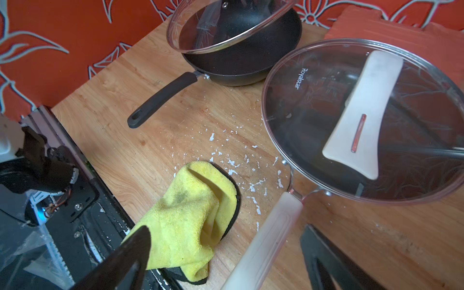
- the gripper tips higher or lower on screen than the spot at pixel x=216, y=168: lower
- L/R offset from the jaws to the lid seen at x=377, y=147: 18 centimeters to the right
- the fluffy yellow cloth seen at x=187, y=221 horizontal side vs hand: left
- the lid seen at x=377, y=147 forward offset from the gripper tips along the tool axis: 11 centimeters
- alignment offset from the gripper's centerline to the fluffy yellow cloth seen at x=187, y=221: 6 centimeters to the left, 13 centimeters down
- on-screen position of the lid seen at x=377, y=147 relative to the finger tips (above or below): above
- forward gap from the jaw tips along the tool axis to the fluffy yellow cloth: 11 centimeters
